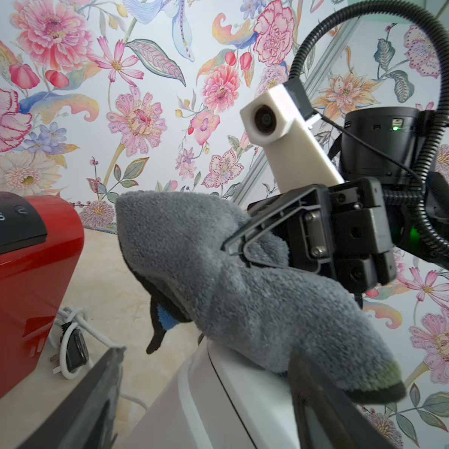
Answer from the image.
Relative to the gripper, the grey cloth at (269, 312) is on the right.
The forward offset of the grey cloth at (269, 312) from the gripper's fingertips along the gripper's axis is 1 inch.
